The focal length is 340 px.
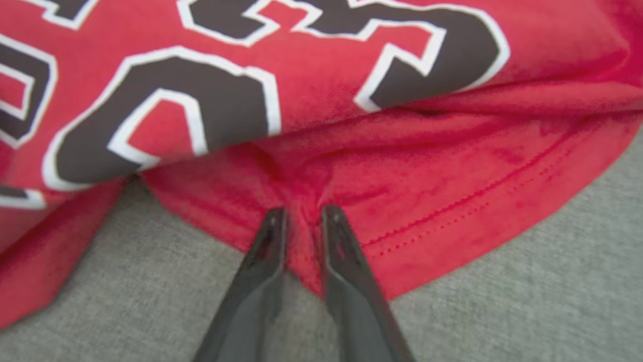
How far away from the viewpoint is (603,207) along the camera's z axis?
0.111 meters

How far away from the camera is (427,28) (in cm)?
8.8

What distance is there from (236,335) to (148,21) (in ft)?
0.249

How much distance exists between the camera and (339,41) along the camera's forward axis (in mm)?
83

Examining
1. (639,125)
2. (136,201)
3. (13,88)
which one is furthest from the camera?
(639,125)

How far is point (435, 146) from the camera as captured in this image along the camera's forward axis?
0.107 metres

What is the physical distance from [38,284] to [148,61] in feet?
0.212

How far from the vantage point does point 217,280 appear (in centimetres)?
9.3

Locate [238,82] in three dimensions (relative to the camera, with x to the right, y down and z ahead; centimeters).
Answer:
(-1.8, -2.1, 7.4)

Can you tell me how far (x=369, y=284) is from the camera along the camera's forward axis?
0.073 m

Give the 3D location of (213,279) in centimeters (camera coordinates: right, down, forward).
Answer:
(-3.0, 2.7, 9.3)

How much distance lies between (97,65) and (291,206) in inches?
2.36

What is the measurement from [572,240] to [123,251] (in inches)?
5.16

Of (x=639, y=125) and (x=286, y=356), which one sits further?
(x=639, y=125)

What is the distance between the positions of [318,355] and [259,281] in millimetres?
28

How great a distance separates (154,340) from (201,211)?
3.5 centimetres

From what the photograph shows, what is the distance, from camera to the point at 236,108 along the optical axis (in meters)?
0.073

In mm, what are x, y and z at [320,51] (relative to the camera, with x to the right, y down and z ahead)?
(0, -30, 80)

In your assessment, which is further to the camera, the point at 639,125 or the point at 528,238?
the point at 639,125

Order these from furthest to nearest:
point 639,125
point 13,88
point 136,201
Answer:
1. point 639,125
2. point 136,201
3. point 13,88

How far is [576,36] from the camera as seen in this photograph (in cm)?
10.3

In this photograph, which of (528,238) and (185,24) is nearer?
(185,24)

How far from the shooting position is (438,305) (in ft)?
0.303
